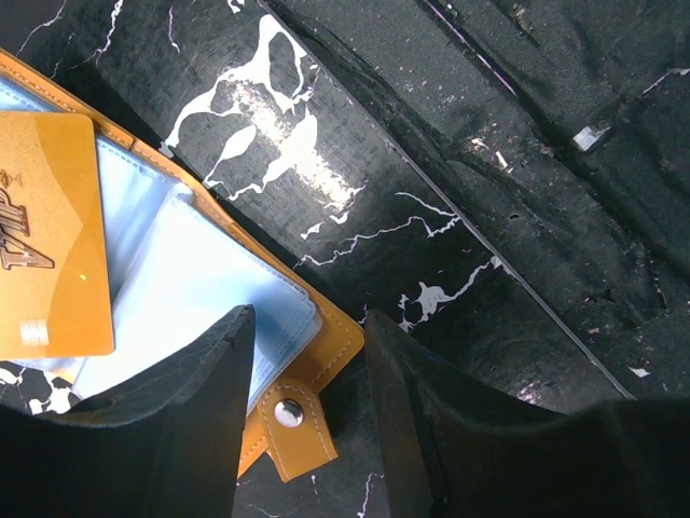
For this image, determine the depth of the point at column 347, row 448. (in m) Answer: Roughly 0.165 metres from the viewpoint.
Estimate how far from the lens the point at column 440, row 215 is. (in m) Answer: 0.141 metres.
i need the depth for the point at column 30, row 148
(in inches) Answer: Looks like 5.3 inches.
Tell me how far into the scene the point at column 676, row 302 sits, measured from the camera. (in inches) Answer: It's about 5.5 inches away.
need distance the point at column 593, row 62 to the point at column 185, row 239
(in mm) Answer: They're about 127 millimetres apart.
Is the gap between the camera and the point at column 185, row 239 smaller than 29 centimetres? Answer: Yes
